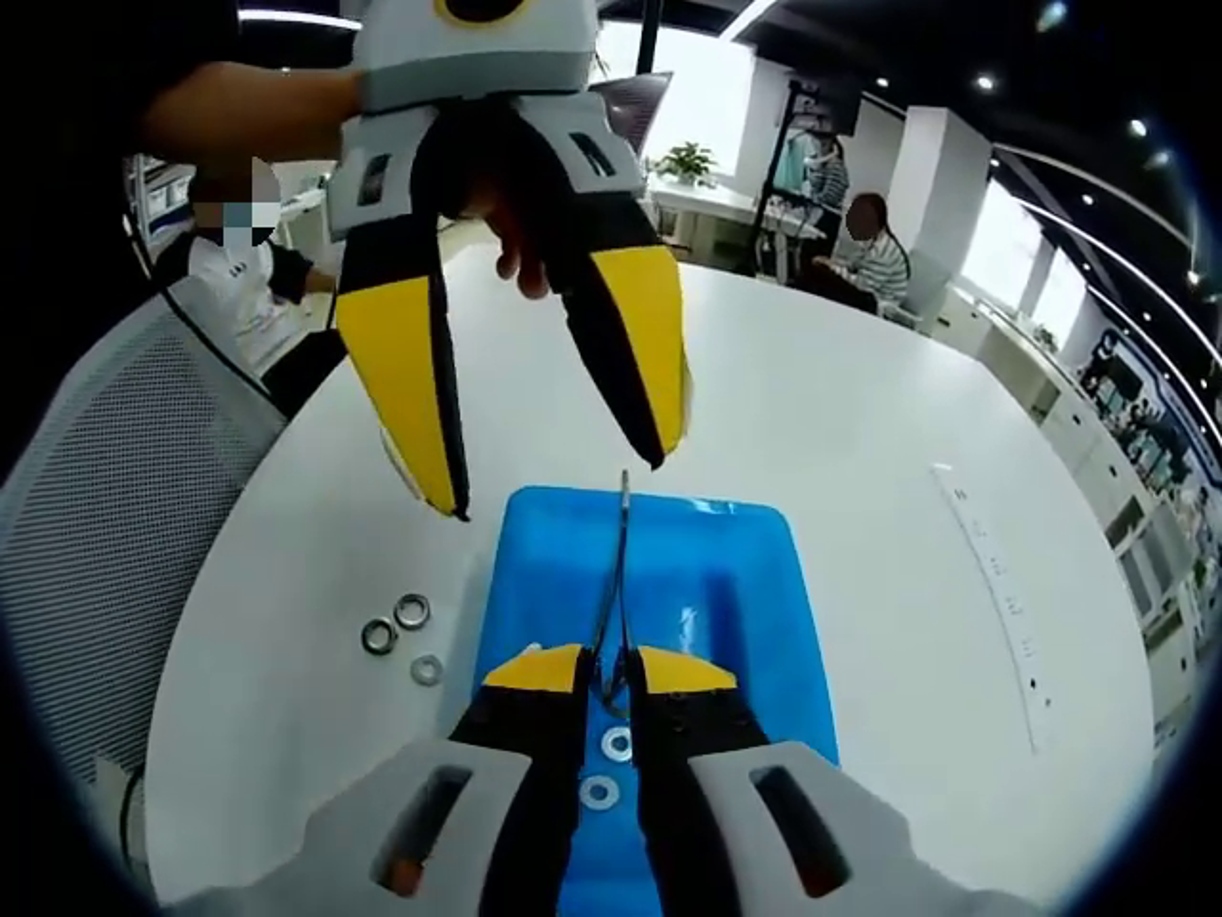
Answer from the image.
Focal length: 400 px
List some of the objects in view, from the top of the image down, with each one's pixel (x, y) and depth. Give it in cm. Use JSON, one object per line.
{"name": "green potted plant", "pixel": [686, 163], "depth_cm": 226.9}
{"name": "gray mesh chair", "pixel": [928, 281], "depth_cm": 154.0}
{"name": "blue plastic tray", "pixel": [720, 583], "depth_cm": 19.6}
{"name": "metal washer", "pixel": [413, 612], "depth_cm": 16.8}
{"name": "metal washer", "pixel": [379, 637], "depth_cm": 15.5}
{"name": "metal washer", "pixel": [428, 671], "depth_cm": 15.0}
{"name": "metal washer", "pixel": [617, 742], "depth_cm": 13.8}
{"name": "metal washer", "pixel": [611, 793], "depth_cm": 12.0}

